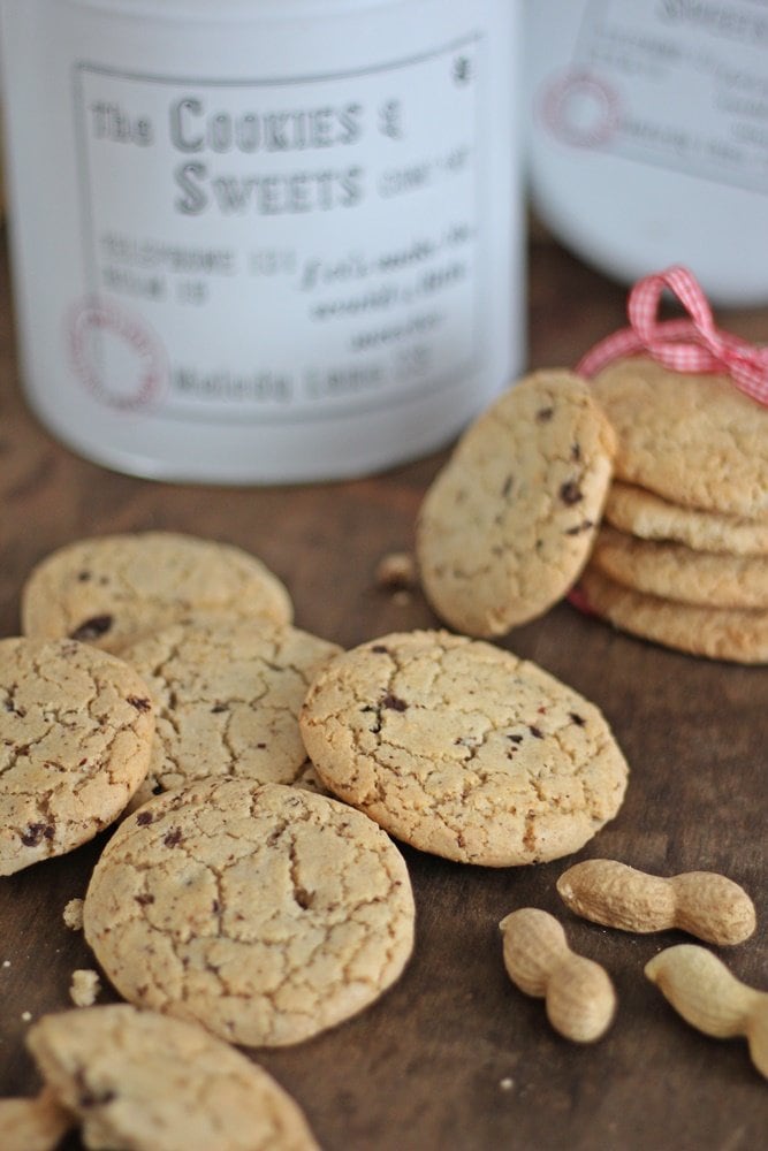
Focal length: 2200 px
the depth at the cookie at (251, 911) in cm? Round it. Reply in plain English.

43 cm.

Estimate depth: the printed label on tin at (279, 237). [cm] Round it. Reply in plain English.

About 55 cm.

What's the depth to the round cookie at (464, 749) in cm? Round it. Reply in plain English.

I'd say 47 cm.

